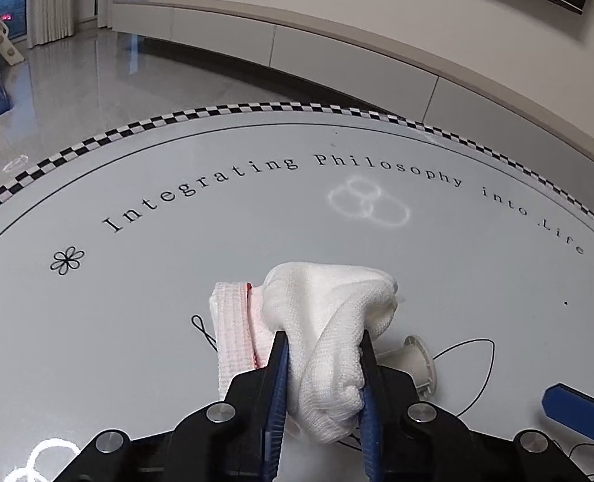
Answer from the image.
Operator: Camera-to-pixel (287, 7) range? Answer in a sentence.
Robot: I'd say 141.9 centimeters.
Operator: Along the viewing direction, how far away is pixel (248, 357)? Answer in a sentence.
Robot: It's roughly 11.8 centimeters from the lens.
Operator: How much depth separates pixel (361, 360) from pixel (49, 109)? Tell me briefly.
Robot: Estimated 117.4 centimeters.
